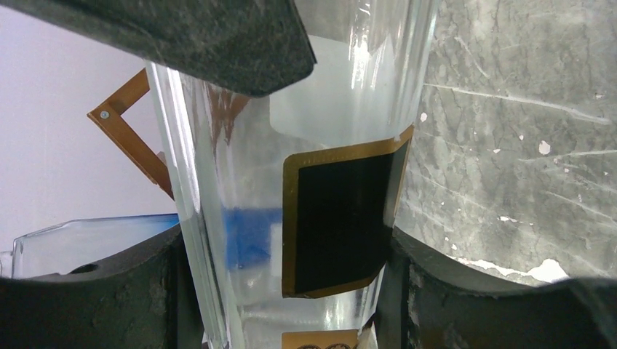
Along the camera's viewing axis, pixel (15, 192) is 483mm out.
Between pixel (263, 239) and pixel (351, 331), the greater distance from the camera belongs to pixel (351, 331).
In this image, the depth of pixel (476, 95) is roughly 235mm.
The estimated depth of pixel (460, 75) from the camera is 245mm.
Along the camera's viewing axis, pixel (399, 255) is 92mm out.
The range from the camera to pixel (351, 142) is 74mm.
